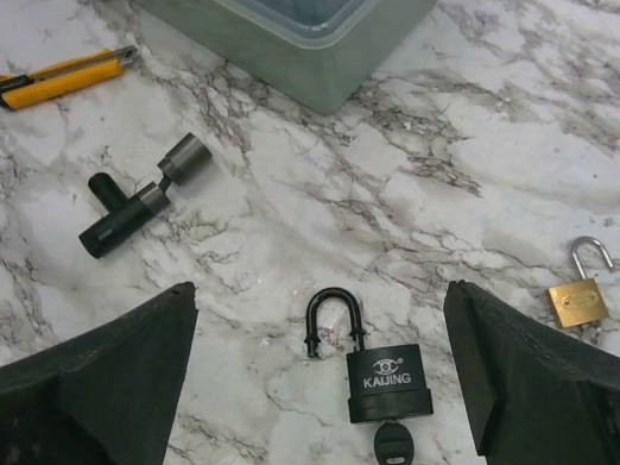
<question>Which do the jaws come closer to, the brass padlock @ column 577, row 302 or the smooth black arch-shackled padlock @ column 385, row 376?
[A] the brass padlock
[B] the smooth black arch-shackled padlock</question>
<answer>[B] the smooth black arch-shackled padlock</answer>
